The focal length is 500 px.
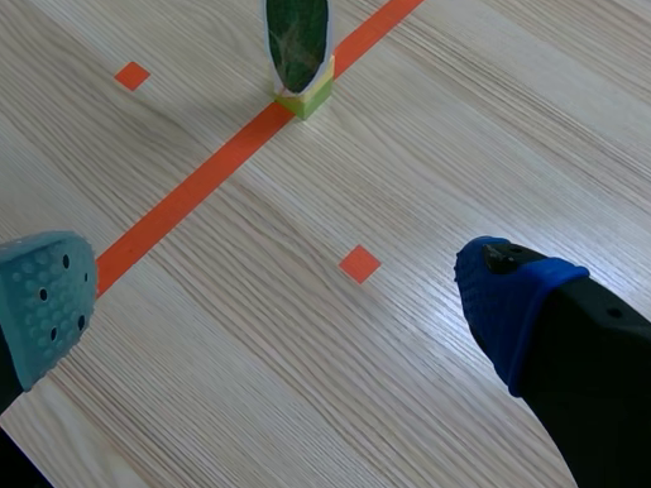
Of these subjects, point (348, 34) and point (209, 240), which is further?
point (348, 34)

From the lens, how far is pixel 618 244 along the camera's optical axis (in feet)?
1.087

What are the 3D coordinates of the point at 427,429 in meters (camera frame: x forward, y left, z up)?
(0.284, -0.059, -0.106)

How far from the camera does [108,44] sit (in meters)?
0.366

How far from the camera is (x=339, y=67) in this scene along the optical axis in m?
0.370

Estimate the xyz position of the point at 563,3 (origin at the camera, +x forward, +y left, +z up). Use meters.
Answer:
(0.405, -0.197, 0.200)

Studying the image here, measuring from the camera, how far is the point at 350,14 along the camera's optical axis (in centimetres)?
38.8

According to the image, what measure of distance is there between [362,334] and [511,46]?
0.258 m

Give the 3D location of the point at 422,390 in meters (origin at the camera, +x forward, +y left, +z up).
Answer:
(0.292, -0.057, -0.086)

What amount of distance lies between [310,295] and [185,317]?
77 mm

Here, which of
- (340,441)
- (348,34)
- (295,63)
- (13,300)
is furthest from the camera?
(348,34)

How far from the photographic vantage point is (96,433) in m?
0.274

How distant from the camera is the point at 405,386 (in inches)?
11.50

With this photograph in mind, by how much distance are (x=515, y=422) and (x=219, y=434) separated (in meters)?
0.171

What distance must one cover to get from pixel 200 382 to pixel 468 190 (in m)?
0.214

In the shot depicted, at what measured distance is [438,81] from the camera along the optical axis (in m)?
0.370

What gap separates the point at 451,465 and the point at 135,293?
0.211 m

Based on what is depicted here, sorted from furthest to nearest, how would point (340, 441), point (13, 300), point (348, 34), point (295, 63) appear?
point (348, 34), point (295, 63), point (340, 441), point (13, 300)

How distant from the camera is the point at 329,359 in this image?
295 mm

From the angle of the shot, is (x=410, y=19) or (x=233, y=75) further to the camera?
(x=410, y=19)

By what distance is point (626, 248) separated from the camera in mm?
331

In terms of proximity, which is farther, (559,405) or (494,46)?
(494,46)

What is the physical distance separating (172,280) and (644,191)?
328 millimetres
